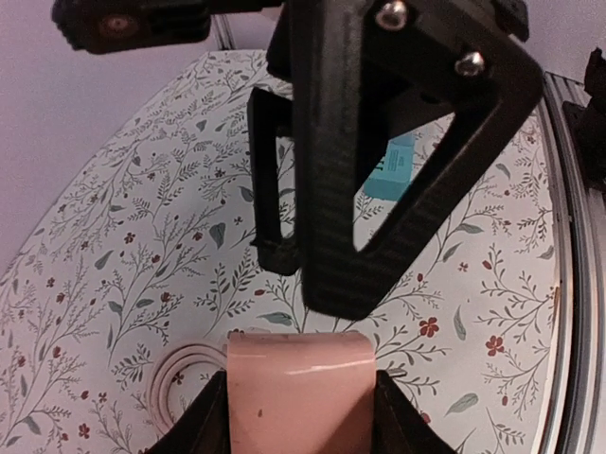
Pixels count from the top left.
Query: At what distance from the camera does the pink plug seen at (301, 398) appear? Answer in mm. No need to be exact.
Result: 78
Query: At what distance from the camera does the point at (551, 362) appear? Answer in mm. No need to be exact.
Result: 211
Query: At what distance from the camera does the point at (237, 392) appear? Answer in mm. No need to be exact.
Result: 77
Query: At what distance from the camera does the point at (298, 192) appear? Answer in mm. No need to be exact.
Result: 64
